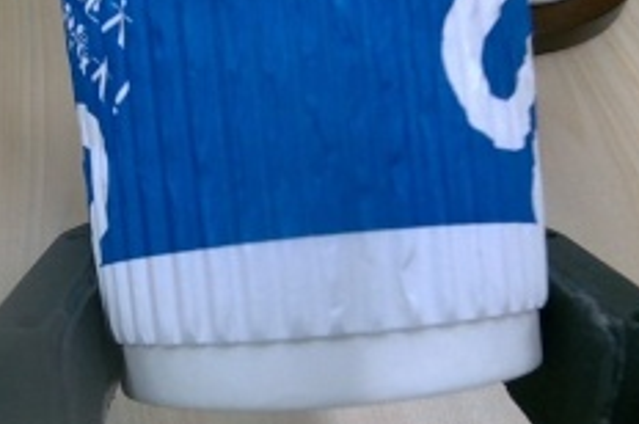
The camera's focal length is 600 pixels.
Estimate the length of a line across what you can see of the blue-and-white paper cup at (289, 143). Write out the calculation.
True span ≈ 5.3 cm
Edge pixels: (87, 157), (532, 127)
Span in pixels = √((532 − 87)² + (157 − 127)²) = 446 px
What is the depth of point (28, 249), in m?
0.214
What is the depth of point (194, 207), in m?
0.065
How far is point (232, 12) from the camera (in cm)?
6.1
